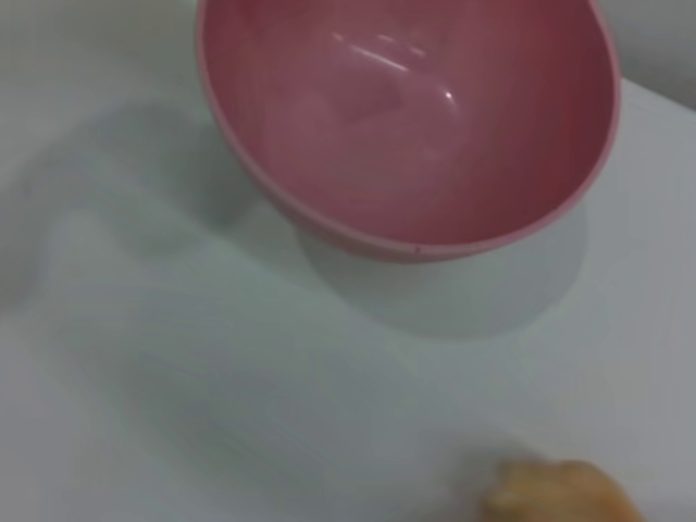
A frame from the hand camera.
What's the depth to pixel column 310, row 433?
26.9 cm.
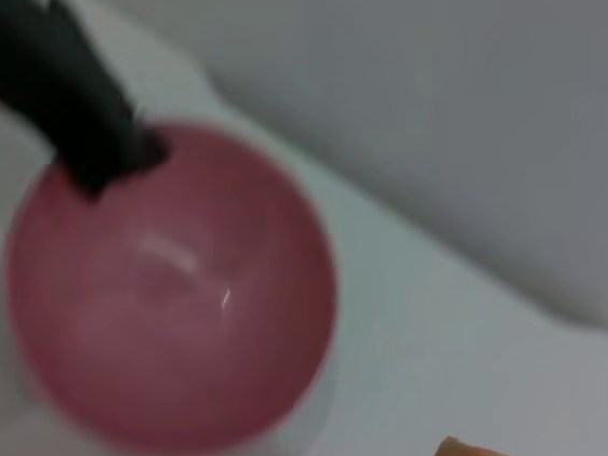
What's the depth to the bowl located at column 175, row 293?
37.0 cm.
